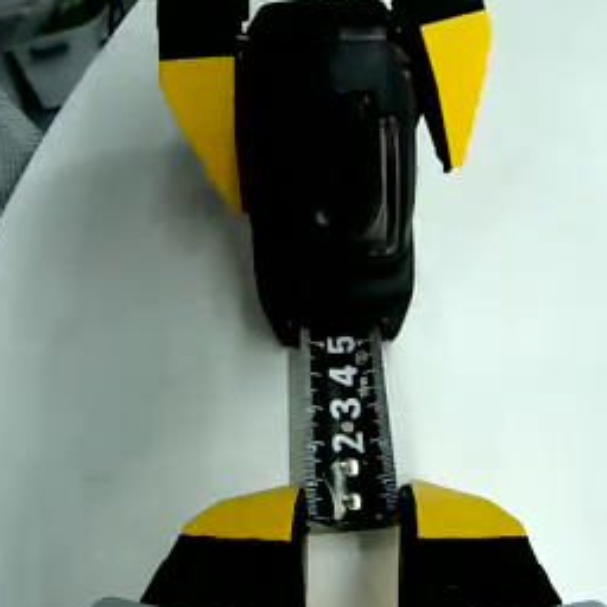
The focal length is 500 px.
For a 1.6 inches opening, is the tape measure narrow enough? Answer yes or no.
yes

